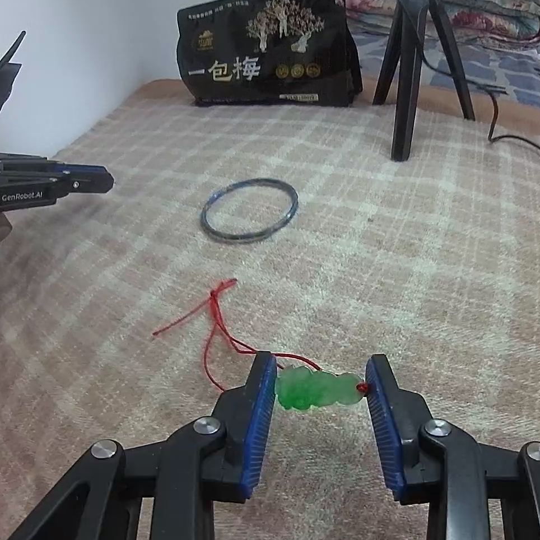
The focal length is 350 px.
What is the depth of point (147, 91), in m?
0.495
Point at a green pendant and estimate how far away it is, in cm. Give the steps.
Pixel: (302, 389)
Edges: (317, 371), (321, 407)
Size in the image = sqrt((321 - 317)**2 + (407 - 371)**2) = 36 px
True size ~ 1.4 cm
Distance from the camera = focal length * true size / size in the image = 350 * 1.4 / 36 = 13.6 cm
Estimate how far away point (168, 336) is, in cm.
16.8
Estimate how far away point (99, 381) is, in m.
0.150
